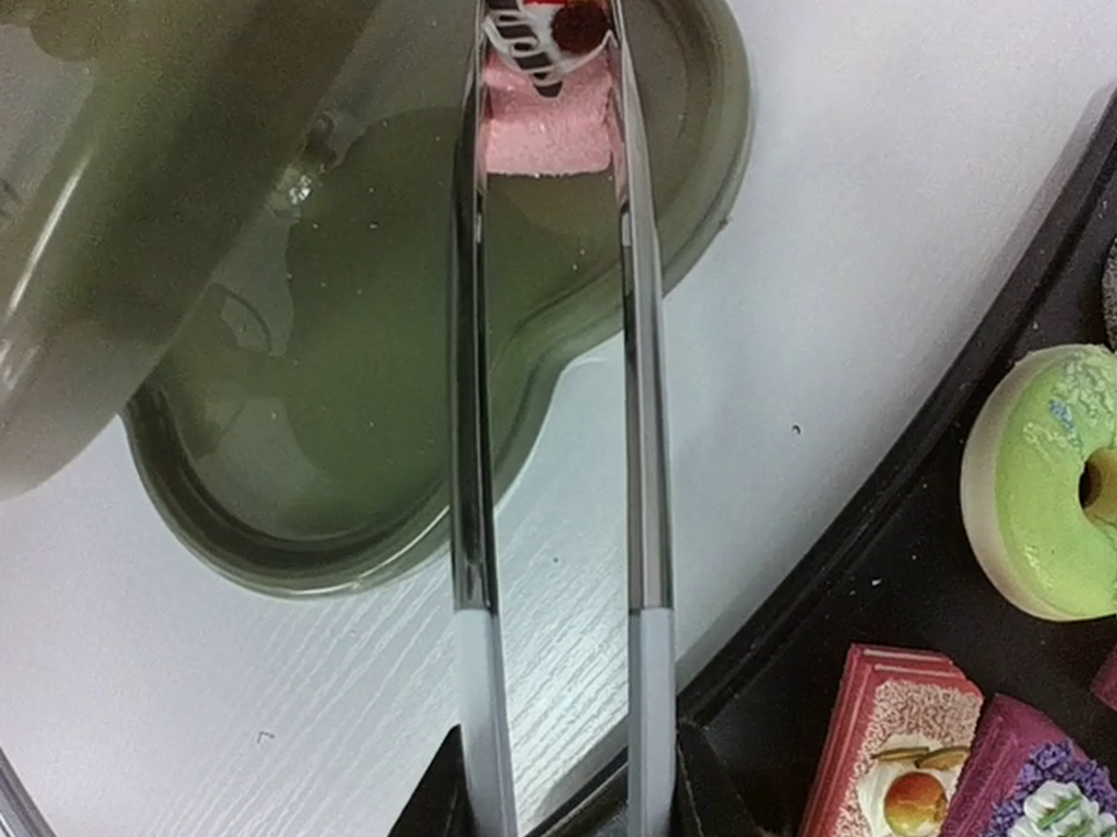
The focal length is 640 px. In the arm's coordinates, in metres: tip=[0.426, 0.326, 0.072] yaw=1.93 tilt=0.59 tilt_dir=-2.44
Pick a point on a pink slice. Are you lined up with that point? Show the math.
Pink slice: pixel (906, 747)
Going straight down, the gripper lands at: (575, 755)
Error right in the image ≈ 0.065 m
Error up in the image ≈ -0.015 m
Image right, in the arm's axes = (cos(yaw), sin(yaw)) = (cos(1.93), sin(1.93)) = (-0.352, 0.936)
Image up, in the arm's axes = (-sin(yaw), cos(yaw)) = (-0.936, -0.352)
Move = error right × image right + error up × image up = 0.065 × (-0.352, 0.936) + (-0.015) × (-0.936, -0.352) = (-0.009, 0.066) m
Target = tip + move = (0.426, 0.326) + (-0.009, 0.066) = (0.417, 0.392) m
Length of the move = √((-0.009)² + 0.066²) = 0.067 m
Lined up (within 0.02 m)? 0.067 ≥ 0.02, so no
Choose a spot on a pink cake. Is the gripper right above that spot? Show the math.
Pink cake: pixel (547, 108)
Going straight down, the gripper lands at: (575, 755)
Error right in the image ≈ -0.006 m
Error up in the image ≈ 0.119 m
Image right, in the arm's axes = (cos(yaw), sin(yaw)) = (cos(1.93), sin(1.93)) = (-0.352, 0.936)
Image up, in the arm's axes = (-sin(yaw), cos(yaw)) = (-0.936, -0.352)
Move = error right × image right + error up × image up = -0.006 × (-0.352, 0.936) + 0.119 × (-0.936, -0.352) = (-0.109, -0.048) m
Target = tip + move = (0.426, 0.326) + (-0.109, -0.048) = (0.317, 0.278) m
Length of the move = √((-0.109)² + (-0.048)²) = 0.119 m
Lined up (within 0.02 m)? 0.119 ≥ 0.02, so no
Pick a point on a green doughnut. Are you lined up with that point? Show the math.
Green doughnut: pixel (1075, 484)
Going straight down, the gripper lands at: (575, 755)
Error right in the image ≈ 0.107 m
Error up in the image ≈ 0.040 m
Image right, in the arm's axes = (cos(yaw), sin(yaw)) = (cos(1.93), sin(1.93)) = (-0.352, 0.936)
Image up, in the arm's axes = (-sin(yaw), cos(yaw)) = (-0.936, -0.352)
Move = error right × image right + error up × image up = 0.107 × (-0.352, 0.936) + 0.040 × (-0.936, -0.352) = (-0.075, 0.086) m
Target = tip + move = (0.426, 0.326) + (-0.075, 0.086) = (0.351, 0.412) m
Length of the move = √((-0.075)² + 0.086²) = 0.114 m
Lined up (within 0.02 m)? 0.114 ≥ 0.02, so no
